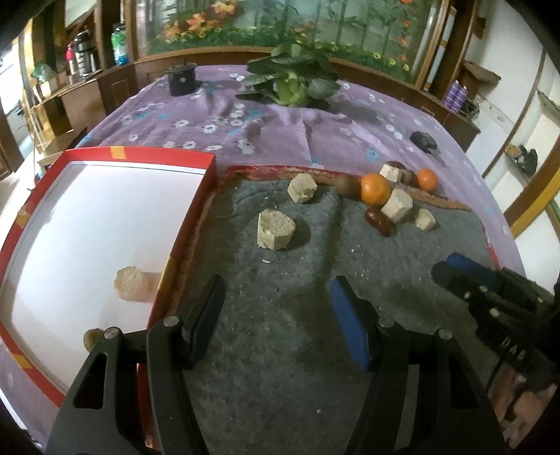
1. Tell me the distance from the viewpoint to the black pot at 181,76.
Roughly 320 mm
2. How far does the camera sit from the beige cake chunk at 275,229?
Roughly 162 mm
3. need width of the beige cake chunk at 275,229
Roughly 27 mm
